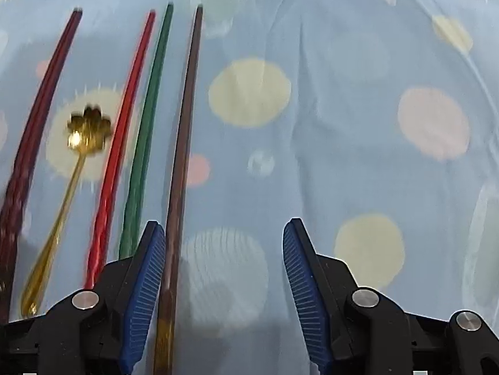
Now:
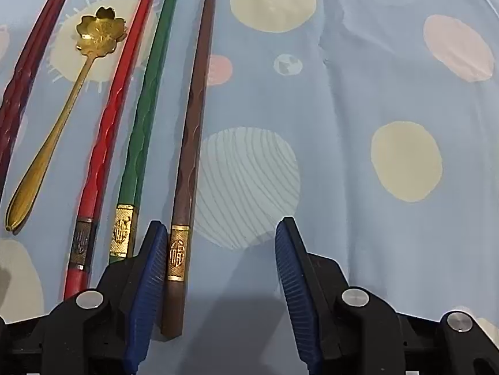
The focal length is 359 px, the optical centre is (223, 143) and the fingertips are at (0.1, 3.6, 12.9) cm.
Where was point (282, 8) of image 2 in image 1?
[257, 99]
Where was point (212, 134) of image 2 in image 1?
[191, 238]
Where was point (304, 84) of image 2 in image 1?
[275, 183]
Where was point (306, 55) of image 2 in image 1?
[278, 151]
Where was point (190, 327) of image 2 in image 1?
out of view
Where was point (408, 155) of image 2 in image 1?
[371, 247]
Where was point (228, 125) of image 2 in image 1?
[205, 227]
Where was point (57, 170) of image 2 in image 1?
[59, 272]
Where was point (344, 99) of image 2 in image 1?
[312, 196]
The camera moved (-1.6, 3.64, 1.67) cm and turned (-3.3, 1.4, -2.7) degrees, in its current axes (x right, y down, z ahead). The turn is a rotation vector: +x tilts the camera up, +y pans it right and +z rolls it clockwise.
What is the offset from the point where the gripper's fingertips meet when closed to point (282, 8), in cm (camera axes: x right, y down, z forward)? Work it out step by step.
In image 1: (257, 99)
Lens distortion: too large to triangulate
Depth by eye ≈ 18.0 cm
Right of the camera ≈ 3.1 cm
Down from the camera ≈ -7.2 cm
From the fingertips = (right, down, depth) - fingertips = (3.1, -7.2, 18.0) - (0.1, 3.6, 12.9) = (3.0, -10.8, 5.1) cm
Between the fingers? no
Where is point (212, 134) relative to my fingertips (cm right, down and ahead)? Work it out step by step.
In image 1: (191, 238)
Lens distortion: small
With the camera's turn undone = (191, 238) rotated by (3.3, -1.4, 2.7) degrees = (179, 215)
Parallax in y = 215 - 134 = 81 px
Pixels from centre = 215 - 143 = 72 px
Depth = (focal length × move down - pixels from centre × move ahead) / parallax = (359 × 3.64 - 72 × 1.67) / 81 = (1306.76 - 120.24) / 81 = 1186.52 / 81 = 14.6 cm
Right of the camera = (x - centre x) × depth / focal length = (212 - 223) × 14.6 / 359 = -0.4 cm
Down from the camera = (y - centre y) × depth / focal length = (134 - 143) × 14.6 / 359 = -0.4 cm
From the fingertips = (right, down, depth) - fingertips = (-0.4, -0.4, 14.6) - (0.1, 3.6, 12.9) = (-0.5, -4.0, 1.7) cm
Between the fingers? no
